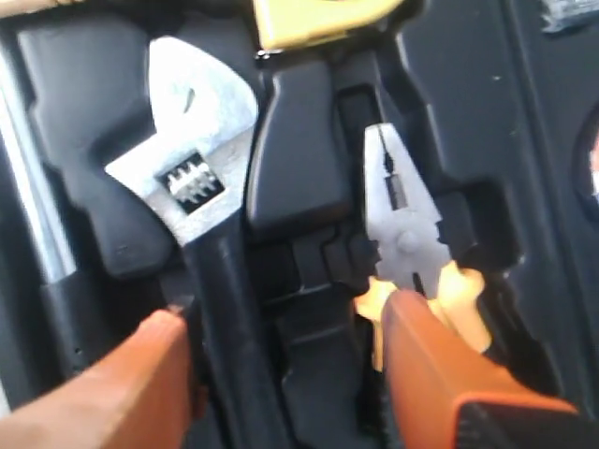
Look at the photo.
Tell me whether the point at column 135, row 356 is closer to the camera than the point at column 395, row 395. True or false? true
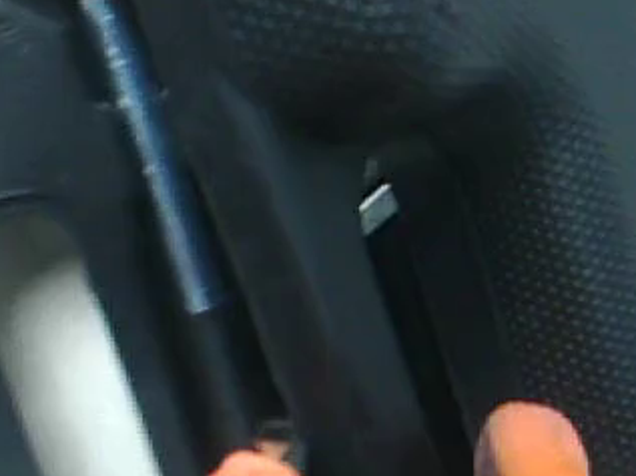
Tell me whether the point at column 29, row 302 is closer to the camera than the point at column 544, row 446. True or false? false
